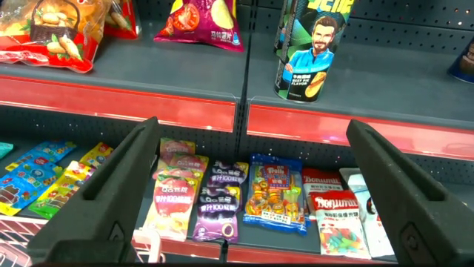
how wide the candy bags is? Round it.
16cm
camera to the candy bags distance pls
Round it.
66cm
